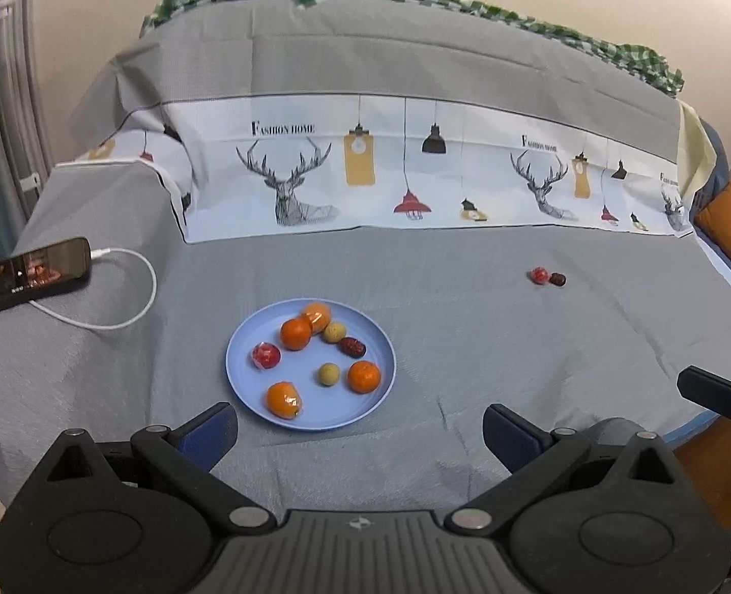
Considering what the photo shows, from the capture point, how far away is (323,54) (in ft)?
2.071

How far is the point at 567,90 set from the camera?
752mm

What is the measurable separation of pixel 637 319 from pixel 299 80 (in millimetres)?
791

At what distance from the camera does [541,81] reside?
0.733 metres

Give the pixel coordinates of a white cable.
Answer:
(154, 285)

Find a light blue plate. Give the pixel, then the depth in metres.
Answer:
(252,383), 0.406 metres

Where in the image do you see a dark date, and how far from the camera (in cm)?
[557,279], 62.8 cm

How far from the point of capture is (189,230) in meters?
0.615

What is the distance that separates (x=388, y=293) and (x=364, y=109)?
1.311 ft

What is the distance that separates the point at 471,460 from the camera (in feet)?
1.187

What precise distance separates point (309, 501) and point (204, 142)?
619 millimetres

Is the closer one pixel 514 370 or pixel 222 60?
pixel 514 370

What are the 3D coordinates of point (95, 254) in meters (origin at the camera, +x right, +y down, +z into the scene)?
(-0.270, -0.046, 0.308)

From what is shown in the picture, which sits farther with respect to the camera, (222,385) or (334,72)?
(334,72)

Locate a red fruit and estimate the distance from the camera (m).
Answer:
(265, 355), 0.415 m

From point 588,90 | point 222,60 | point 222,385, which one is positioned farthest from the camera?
point 588,90

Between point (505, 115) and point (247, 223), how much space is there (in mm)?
618

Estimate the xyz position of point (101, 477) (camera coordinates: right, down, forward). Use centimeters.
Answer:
(-5.7, 3.8, 6.0)

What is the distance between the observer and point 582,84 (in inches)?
29.51

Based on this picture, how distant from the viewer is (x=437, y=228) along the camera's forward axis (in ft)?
2.358

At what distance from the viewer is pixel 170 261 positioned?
1.700 feet

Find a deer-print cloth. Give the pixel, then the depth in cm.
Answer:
(425, 179), 77.7 cm

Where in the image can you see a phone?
(26,274)
